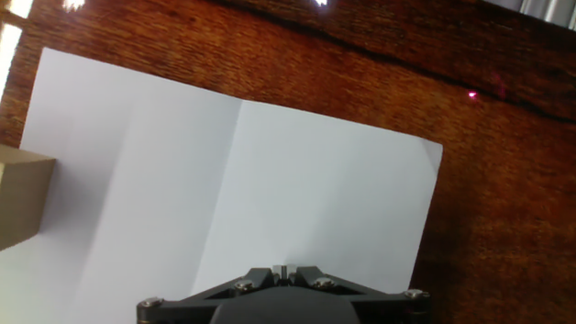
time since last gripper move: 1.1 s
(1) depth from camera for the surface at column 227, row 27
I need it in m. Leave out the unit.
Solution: 0.304
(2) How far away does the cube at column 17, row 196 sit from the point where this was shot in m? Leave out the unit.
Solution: 0.272
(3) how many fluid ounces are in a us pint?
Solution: there are 16 fluid ounces in a us pint.
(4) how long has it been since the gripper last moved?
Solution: it's been 1.1 seconds since the gripper last moved.
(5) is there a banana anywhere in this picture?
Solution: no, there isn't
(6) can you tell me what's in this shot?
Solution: a white sheet of paper lies on a shiny brown wood surface, with a tan block at the left edge and a dark gripper at the bottom.
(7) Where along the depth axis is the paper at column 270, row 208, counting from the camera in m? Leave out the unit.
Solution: 0.309
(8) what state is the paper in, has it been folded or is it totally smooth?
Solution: creased from folding, now opened out
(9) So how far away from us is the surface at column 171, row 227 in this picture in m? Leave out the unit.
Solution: 0.309
